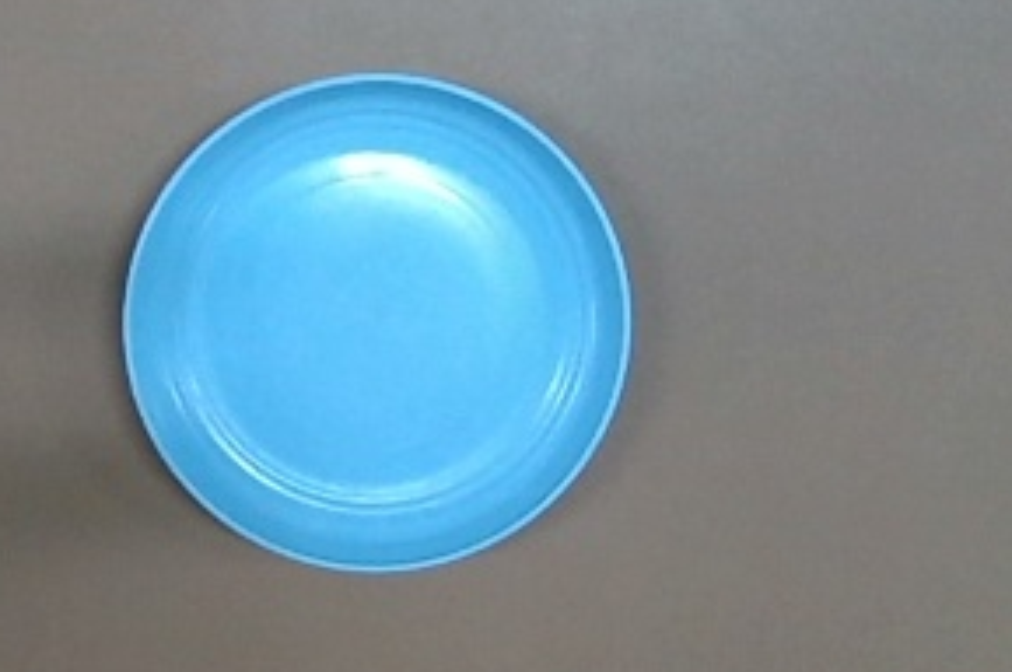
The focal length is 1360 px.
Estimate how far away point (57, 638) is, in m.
0.568
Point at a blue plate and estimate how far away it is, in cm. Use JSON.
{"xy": [376, 302], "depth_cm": 54.3}
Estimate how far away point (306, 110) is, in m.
0.523
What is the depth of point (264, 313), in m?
0.543
